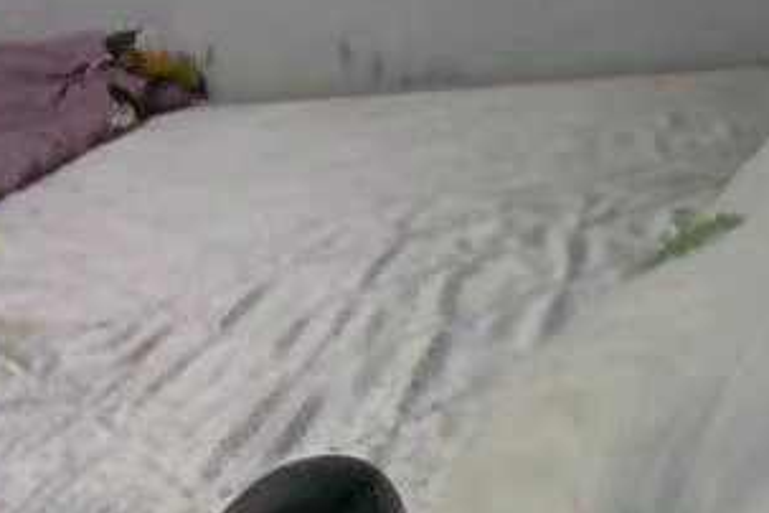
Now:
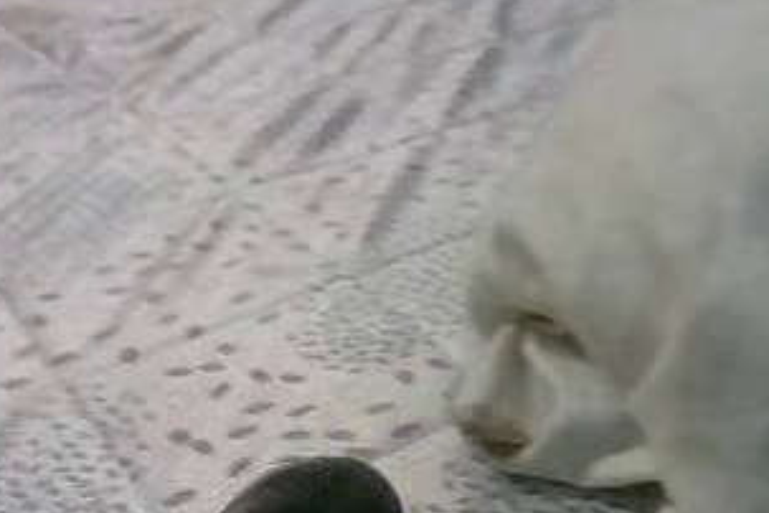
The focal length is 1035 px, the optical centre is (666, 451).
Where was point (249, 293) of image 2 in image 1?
out of view
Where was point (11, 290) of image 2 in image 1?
out of view
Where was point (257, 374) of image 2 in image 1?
out of view
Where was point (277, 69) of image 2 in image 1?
[241, 370]
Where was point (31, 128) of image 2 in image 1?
[8, 447]
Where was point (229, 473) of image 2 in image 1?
out of view
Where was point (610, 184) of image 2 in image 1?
out of view
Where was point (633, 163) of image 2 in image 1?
out of view
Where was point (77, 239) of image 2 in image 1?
out of view
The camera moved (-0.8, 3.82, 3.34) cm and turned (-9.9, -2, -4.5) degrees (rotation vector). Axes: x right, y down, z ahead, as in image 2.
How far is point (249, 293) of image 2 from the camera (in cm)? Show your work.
Match in image 1: out of view, so can't triangulate
Depth ≈ 36.9 cm
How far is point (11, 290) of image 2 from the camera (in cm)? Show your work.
Match in image 1: out of view, so can't triangulate
Depth ≈ 37.7 cm
